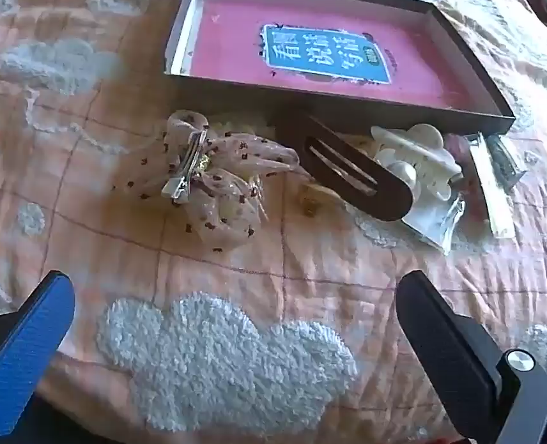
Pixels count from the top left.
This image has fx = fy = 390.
[request] Tell me the distance from the viewpoint to pixel 181,53. [centimetres] Tell me briefly.
[reply] Pixel 181,53 sits about 31.1 cm away.
[request] Tell me the distance from the viewpoint to pixel 150,241. [centimetres] Tell me briefly.
[reply] Pixel 150,241 sits about 23.5 cm away.
[request] Tell me the distance from the viewpoint to pixel 429,162. [centimetres] Tell me briefly.
[reply] Pixel 429,162 sits about 26.4 cm away.
[request] Tell me the distance from the viewpoint to pixel 245,409. [centimetres] Tell me briefly.
[reply] Pixel 245,409 sits about 21.8 cm away.
[request] Tell me the distance from the viewpoint to pixel 522,176. [centimetres] Tell me briefly.
[reply] Pixel 522,176 sits about 29.9 cm away.
[request] Tell me the distance from the viewpoint to pixel 335,123. [centimetres] Tell me briefly.
[reply] Pixel 335,123 sits about 29.5 cm away.
[request] Next, the distance between pixel 181,53 and pixel 352,399. [centimetres] Tell me briefly.
[reply] My estimate is 30.0 cm.
